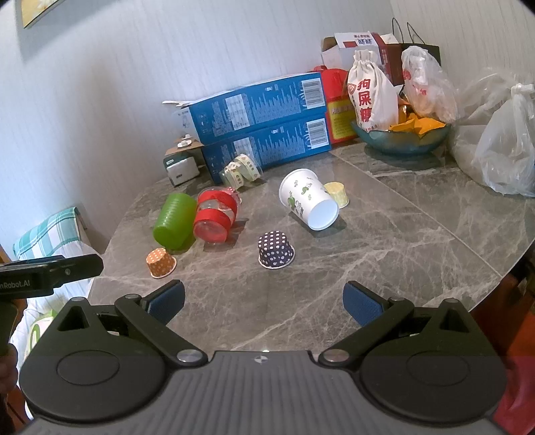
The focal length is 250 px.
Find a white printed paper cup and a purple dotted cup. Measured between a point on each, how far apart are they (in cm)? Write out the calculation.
White printed paper cup: at (308, 200), depth: about 32.9 cm
Purple dotted cup: at (276, 249), depth: about 30.3 cm
Offset across the image: about 7.7 cm
Depth offset = 32.9 - 30.3 = 2.6 cm
Distance = sqrt(offset across the image^2 + depth offset^2) = sqrt(7.7^2 + 2.6^2) = 8.1 cm
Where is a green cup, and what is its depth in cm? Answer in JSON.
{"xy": [174, 222], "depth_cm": 39.0}
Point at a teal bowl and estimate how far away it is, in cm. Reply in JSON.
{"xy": [401, 139], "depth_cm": 40.5}
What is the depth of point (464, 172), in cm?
35.9
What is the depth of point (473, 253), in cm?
22.7
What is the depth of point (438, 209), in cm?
31.1
